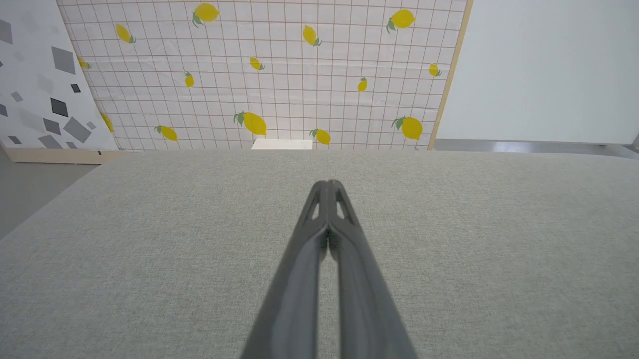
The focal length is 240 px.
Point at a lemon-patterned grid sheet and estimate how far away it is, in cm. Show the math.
Pixel: (213, 73)
Edge pixels: (86, 75), (447, 75)
Span in pixels = 447 − 86 = 361 px
Real span ≈ 122.6 cm
Distance = focal length × real span / span in pixels = 240 × 122.6 / 361 = 81.5 cm
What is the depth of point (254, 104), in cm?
85.8
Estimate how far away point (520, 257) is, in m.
0.224
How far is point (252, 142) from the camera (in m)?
0.941
